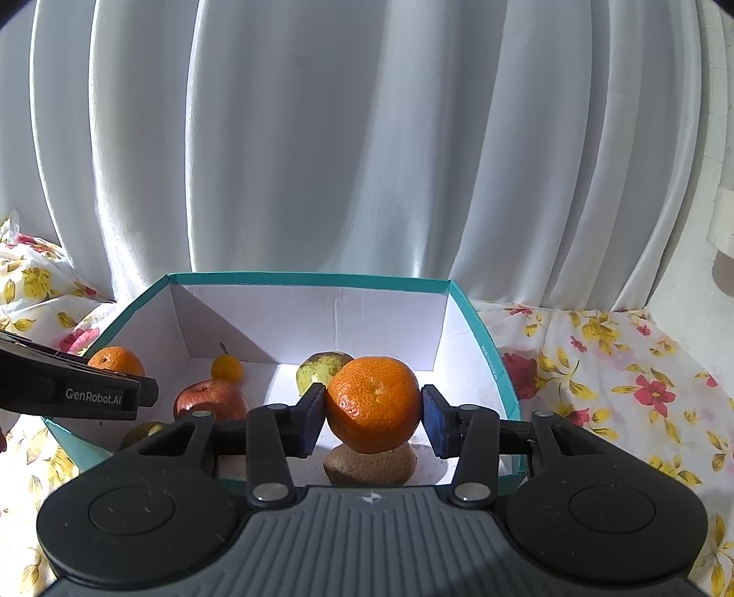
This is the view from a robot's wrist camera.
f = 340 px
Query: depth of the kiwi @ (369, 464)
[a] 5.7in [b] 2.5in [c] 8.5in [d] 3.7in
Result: c
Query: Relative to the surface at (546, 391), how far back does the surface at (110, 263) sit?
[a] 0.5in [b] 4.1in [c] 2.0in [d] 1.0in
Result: b
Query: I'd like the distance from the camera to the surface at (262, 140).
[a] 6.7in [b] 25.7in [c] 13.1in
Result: c
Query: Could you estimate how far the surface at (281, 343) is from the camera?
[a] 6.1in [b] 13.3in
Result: b
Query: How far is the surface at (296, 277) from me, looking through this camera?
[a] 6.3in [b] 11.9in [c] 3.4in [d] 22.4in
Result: b
